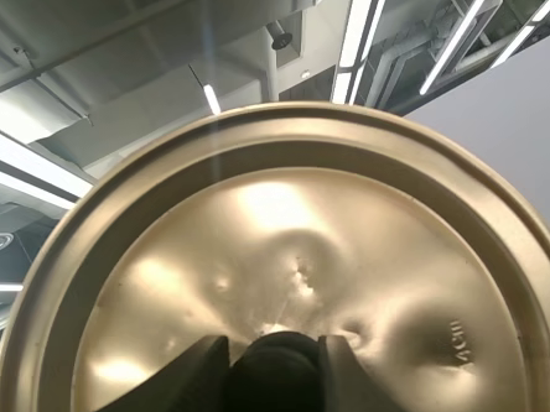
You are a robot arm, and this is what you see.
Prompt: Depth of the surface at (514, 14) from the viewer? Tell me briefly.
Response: Somewhere near 355 cm.

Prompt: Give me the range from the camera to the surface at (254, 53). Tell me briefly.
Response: 269 cm.

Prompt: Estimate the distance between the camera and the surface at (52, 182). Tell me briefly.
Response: 156 cm.

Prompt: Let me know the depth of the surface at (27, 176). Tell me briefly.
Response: Depth: 148 cm.

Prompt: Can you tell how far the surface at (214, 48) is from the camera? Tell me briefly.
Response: About 237 cm from the camera.

